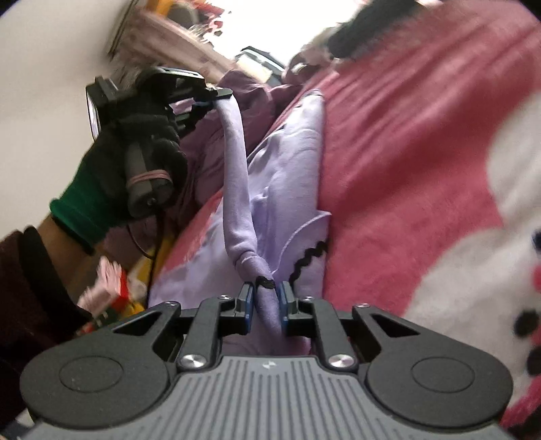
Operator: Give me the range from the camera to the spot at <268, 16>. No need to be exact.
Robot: 245 centimeters
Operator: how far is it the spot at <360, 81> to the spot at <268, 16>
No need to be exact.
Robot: 336 centimeters
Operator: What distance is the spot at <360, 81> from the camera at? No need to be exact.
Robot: 31 centimeters
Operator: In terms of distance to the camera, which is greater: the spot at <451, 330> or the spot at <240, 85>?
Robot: the spot at <240, 85>
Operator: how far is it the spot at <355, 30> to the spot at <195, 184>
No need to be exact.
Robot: 73 centimeters
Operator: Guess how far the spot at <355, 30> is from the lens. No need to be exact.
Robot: 31 centimeters
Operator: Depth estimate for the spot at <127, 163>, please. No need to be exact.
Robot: 20 centimeters
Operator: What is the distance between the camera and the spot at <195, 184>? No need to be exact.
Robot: 89 centimeters
